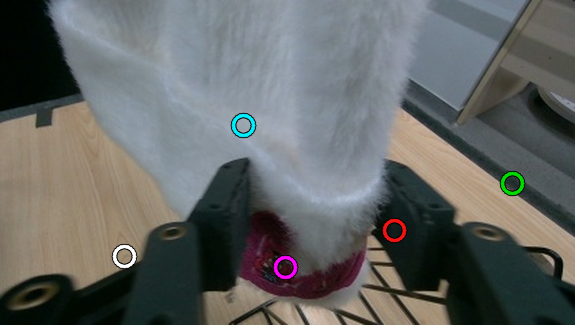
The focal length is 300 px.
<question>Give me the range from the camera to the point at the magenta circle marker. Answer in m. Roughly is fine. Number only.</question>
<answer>0.11</answer>
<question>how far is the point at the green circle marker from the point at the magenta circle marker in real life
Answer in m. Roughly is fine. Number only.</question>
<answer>1.42</answer>
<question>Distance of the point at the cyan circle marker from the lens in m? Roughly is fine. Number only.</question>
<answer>0.12</answer>
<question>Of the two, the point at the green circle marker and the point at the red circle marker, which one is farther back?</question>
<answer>point at the green circle marker</answer>
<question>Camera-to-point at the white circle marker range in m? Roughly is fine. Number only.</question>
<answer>0.31</answer>
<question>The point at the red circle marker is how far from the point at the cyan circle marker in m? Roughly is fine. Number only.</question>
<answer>0.07</answer>
